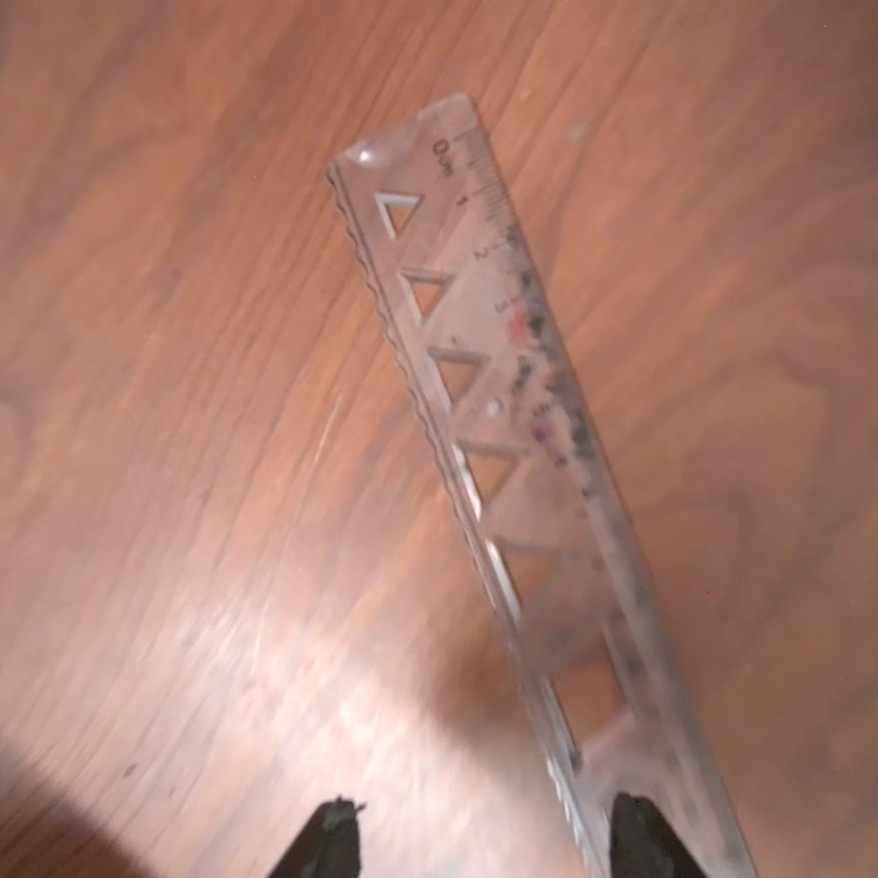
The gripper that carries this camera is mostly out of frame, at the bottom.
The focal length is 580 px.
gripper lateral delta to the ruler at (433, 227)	Left by 1.2 centimeters
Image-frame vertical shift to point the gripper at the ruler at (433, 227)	Up
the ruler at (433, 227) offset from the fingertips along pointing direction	5.5 centimeters
